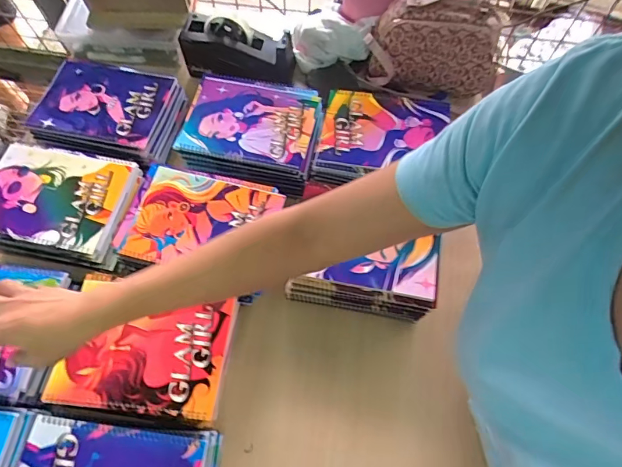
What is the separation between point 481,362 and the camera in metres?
0.29

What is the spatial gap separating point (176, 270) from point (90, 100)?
46.6 centimetres

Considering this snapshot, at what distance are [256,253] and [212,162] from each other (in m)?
0.32

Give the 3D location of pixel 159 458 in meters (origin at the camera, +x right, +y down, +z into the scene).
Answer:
(-0.168, 0.250, 0.459)

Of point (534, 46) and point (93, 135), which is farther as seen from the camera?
point (534, 46)

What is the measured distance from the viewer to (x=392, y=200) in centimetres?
36.7

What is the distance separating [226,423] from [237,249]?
0.938ft

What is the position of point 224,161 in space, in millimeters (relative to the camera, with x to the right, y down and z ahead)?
(-138, -115, 658)

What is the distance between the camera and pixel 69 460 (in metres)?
0.46

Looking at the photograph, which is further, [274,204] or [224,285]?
[274,204]

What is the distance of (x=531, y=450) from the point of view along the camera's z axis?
0.26 meters

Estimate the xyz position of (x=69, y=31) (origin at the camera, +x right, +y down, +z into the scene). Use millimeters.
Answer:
(-475, -397, 812)

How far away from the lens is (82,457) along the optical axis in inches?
18.11

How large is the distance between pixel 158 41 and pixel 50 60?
559 mm

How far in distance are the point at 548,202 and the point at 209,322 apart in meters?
0.41

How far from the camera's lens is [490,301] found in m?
0.28

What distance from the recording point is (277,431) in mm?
554

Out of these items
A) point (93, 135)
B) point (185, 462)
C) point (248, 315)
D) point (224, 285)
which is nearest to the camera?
point (224, 285)

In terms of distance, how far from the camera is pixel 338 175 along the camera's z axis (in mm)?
652

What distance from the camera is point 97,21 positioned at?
83.0cm

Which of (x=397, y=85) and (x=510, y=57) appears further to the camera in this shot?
(x=510, y=57)

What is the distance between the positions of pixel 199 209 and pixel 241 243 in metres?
0.24

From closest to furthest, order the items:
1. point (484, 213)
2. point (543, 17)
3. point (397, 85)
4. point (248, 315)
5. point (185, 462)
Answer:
point (484, 213) < point (185, 462) < point (248, 315) < point (397, 85) < point (543, 17)
